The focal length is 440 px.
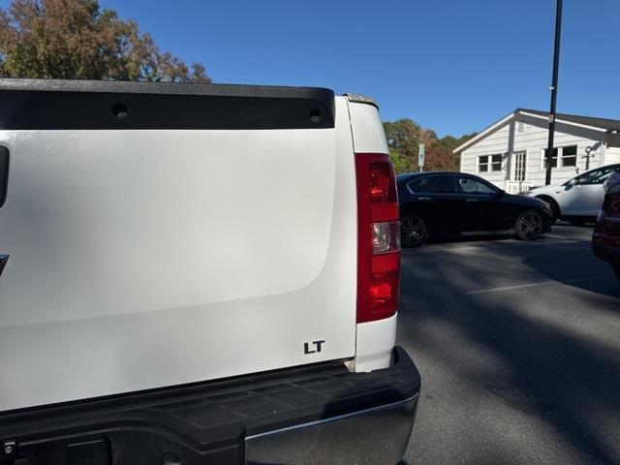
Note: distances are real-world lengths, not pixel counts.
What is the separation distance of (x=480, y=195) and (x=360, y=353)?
825 centimetres

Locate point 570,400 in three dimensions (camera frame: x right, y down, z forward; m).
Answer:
(1.71, 1.11, 2.87)

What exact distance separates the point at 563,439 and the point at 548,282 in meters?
3.99

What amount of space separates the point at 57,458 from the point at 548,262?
25.2ft

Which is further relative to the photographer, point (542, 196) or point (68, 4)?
point (68, 4)

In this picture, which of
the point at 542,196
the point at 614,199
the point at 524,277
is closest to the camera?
the point at 614,199

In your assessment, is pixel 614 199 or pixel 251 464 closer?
pixel 251 464

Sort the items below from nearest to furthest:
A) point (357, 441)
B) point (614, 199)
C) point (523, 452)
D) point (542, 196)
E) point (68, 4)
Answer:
point (357, 441) < point (523, 452) < point (614, 199) < point (542, 196) < point (68, 4)

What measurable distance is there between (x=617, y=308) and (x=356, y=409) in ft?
15.1

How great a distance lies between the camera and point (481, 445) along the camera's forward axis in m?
2.42

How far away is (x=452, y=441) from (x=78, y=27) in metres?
23.6

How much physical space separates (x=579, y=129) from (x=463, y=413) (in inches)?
824

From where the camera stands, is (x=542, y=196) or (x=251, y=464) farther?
(x=542, y=196)

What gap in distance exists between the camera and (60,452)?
1277 millimetres

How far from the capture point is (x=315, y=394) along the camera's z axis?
4.98 feet

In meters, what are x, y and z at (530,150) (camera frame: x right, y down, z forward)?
(11.04, -4.10, 21.84)

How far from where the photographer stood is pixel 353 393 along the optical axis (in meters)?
1.52

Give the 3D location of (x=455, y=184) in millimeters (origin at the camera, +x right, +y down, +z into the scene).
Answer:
(3030, -997, 9062)

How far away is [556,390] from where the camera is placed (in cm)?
300

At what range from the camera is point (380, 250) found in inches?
67.9

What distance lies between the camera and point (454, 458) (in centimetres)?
231

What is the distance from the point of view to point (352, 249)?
5.45 feet

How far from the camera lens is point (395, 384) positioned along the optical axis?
5.26 feet
